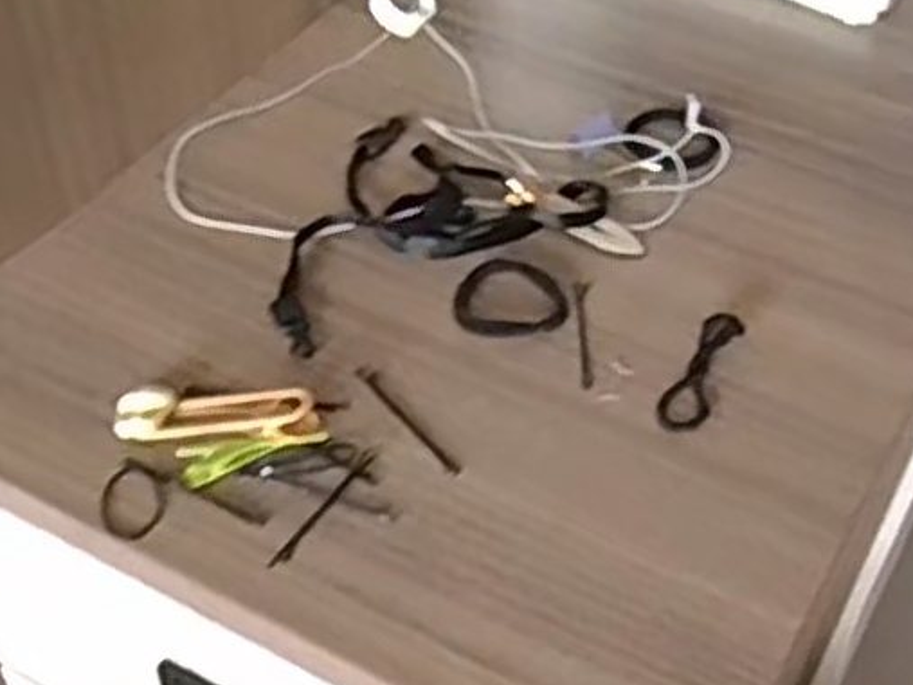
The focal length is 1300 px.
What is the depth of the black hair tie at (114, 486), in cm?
38.8
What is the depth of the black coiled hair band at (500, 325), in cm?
45.6
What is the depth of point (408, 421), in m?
0.415
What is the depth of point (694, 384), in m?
0.431
